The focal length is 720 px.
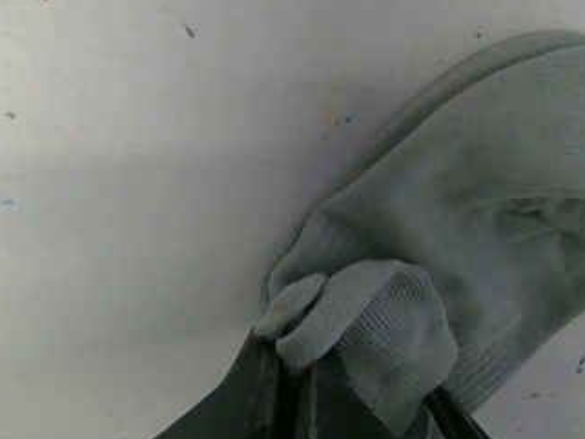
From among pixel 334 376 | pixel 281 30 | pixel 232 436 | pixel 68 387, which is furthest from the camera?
pixel 68 387

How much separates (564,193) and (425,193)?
31 mm

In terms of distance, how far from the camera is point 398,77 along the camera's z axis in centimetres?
14.7

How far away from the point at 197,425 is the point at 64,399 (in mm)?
82

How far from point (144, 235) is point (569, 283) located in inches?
4.12

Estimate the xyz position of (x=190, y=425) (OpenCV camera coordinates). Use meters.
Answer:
(-0.013, 0.027, 0.093)

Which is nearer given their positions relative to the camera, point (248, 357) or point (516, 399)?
point (248, 357)

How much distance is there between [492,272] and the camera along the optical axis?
16.9 cm

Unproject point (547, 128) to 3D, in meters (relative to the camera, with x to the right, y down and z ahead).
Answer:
(0.055, -0.019, 0.151)

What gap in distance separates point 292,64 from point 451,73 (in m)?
0.034

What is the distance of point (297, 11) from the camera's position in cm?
13.6

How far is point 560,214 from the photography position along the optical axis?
0.164 meters

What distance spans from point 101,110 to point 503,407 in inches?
5.54

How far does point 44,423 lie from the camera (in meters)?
0.164

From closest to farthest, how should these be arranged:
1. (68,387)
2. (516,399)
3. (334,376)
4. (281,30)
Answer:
(334,376)
(281,30)
(68,387)
(516,399)

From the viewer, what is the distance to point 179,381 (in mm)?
168

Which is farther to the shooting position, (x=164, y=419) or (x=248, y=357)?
(x=164, y=419)

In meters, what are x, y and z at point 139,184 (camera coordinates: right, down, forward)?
(-0.030, -0.007, 0.144)

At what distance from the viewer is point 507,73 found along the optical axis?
0.147m

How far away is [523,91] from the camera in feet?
0.488

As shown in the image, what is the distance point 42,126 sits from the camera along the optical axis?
5.26 inches

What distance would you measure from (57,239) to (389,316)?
2.75 inches
